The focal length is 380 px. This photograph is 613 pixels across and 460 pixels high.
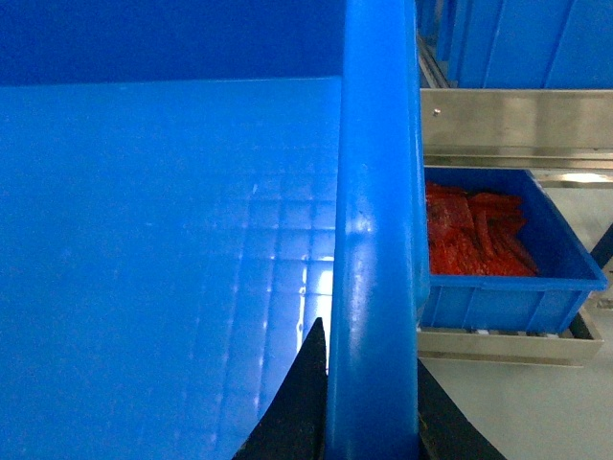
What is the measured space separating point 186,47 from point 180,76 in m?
0.025

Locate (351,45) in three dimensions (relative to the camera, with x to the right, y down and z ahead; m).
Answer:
(0.009, -0.047, 0.093)

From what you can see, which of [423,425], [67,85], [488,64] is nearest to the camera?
[423,425]

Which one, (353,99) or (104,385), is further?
(104,385)

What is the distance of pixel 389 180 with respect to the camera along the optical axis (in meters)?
0.081

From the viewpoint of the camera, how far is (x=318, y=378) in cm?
7.4

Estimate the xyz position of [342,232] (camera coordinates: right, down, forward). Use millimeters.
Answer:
(6, -1, 79)

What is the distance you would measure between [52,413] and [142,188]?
0.151 m

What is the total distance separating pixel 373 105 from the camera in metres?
0.088

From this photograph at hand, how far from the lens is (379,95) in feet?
0.292

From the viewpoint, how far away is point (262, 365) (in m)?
0.236

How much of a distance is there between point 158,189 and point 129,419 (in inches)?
5.90

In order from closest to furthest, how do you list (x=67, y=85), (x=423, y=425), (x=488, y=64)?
1. (x=423, y=425)
2. (x=67, y=85)
3. (x=488, y=64)

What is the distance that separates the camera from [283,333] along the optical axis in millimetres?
238

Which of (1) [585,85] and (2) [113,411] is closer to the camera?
(2) [113,411]

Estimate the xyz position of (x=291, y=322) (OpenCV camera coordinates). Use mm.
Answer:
(-14, 53, 240)

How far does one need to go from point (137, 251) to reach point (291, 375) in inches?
8.39

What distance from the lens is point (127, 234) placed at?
10.32 inches

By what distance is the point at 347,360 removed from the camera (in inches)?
2.76

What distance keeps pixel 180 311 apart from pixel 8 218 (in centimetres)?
15.8

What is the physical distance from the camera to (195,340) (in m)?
0.229

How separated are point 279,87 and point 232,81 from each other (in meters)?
0.040
